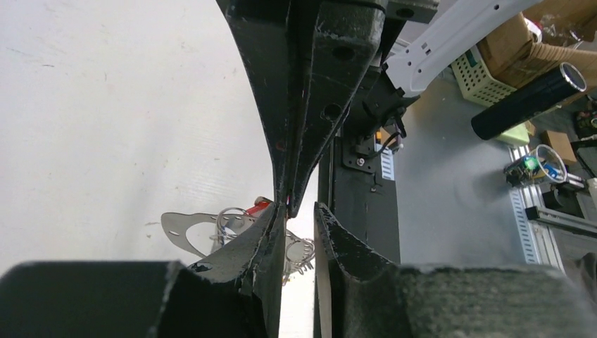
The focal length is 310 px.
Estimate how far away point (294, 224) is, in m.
0.469
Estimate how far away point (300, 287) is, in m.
0.433
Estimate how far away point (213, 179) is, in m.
0.446
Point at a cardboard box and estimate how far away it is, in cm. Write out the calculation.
Pixel: (550, 137)
Endpoints: (547, 131), (576, 159)
Apparent size = √((576 − 547)² + (159 − 131)²) = 40 px
Real size ≈ 36.9 cm
Distance = focal length × real size ÷ apparent size = 310 × 36.9 ÷ 40 = 286.0 cm
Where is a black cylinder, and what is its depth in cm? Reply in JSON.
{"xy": [560, 82], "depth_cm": 59.3}
